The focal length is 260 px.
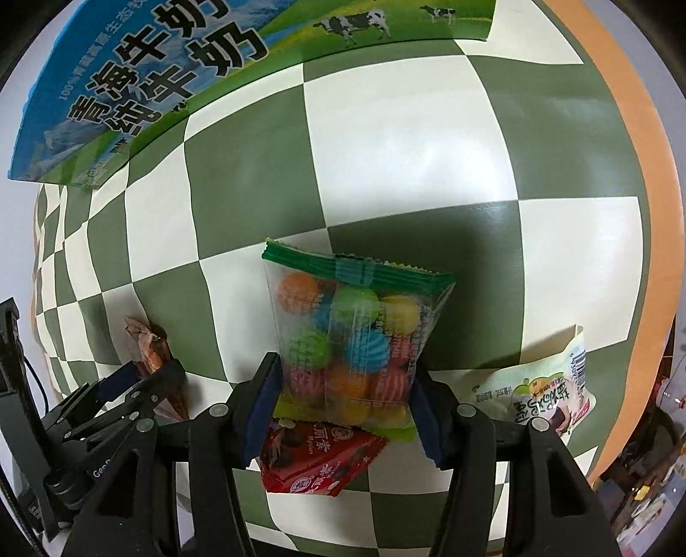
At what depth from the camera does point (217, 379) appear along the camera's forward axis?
0.151 metres

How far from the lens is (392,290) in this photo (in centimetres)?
8.5

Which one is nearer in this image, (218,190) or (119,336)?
(218,190)

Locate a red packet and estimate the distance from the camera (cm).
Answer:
(317, 459), 9.5 cm

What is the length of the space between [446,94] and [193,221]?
156 millimetres

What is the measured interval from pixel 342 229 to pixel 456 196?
0.054m

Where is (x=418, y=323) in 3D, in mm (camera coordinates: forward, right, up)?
(86, 26, -11)

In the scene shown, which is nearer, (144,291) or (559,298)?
(559,298)

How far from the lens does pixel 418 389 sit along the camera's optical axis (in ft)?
0.289

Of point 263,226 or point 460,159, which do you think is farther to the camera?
point 263,226

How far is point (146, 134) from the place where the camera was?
0.144 metres

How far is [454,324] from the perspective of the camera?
0.112 metres

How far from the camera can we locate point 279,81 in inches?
4.44

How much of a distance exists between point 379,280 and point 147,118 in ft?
0.698

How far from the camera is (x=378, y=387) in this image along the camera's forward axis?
0.093 meters

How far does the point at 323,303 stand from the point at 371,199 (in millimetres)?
54

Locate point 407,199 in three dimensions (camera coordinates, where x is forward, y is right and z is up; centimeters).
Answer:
(10.7, 2.9, 3.9)

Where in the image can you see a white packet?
[540,394]

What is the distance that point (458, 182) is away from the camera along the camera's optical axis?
0.100 metres
